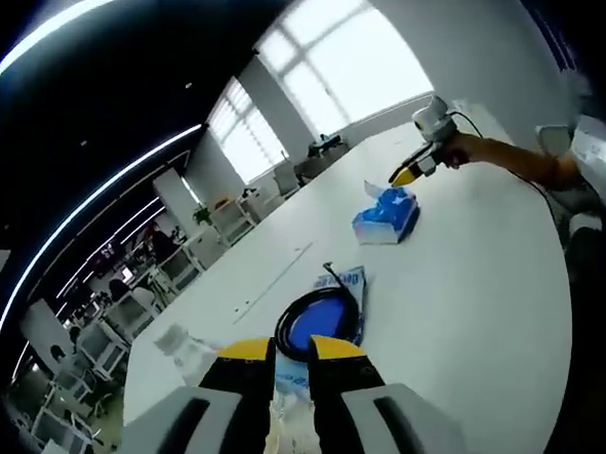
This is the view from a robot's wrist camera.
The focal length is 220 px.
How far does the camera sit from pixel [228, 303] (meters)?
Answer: 0.560
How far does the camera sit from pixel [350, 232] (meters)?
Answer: 0.538
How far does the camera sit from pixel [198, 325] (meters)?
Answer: 0.533
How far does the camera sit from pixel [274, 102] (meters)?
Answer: 2.910
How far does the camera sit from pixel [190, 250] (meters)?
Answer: 2.443
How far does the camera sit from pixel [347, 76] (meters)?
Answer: 2.058
